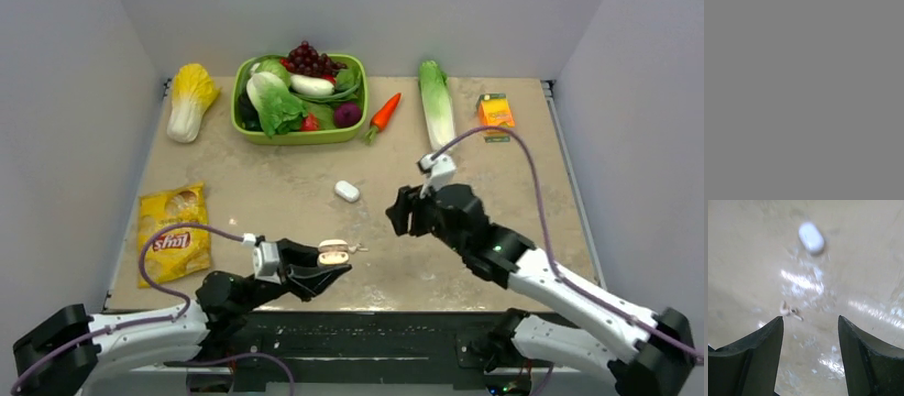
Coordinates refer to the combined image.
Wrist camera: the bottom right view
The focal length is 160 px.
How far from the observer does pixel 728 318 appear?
35.7 cm

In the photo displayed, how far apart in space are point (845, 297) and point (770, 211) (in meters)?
0.267

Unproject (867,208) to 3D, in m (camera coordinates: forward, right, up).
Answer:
(0.311, 0.121, 0.177)

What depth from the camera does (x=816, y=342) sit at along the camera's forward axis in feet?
0.959

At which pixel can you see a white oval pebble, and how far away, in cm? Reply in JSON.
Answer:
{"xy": [811, 237], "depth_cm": 30.7}

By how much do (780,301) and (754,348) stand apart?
0.254 metres

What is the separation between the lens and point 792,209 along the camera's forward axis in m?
0.361

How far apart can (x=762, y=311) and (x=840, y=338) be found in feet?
0.765

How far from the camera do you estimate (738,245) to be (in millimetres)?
386

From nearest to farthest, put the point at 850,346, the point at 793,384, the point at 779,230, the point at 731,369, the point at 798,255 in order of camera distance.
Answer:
the point at 731,369 < the point at 850,346 < the point at 793,384 < the point at 798,255 < the point at 779,230

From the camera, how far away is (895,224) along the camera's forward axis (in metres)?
0.290

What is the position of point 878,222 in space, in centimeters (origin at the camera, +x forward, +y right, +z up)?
(29.9, 13.7, 14.3)

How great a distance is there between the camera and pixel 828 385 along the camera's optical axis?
0.273m

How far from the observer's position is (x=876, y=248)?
292 mm

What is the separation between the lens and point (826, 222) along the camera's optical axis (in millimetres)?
331

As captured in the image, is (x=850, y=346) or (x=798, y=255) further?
(x=798, y=255)

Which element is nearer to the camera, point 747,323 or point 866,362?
point 866,362

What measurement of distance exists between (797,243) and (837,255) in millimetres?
91
